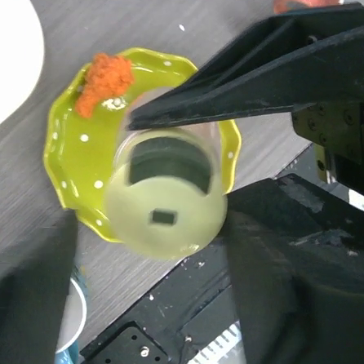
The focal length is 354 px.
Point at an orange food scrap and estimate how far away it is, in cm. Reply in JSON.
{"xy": [103, 81], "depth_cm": 31.1}
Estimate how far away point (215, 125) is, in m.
0.196
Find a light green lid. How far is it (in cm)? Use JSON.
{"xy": [168, 191], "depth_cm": 12.9}
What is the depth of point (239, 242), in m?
0.117
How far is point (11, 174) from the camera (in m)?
0.357
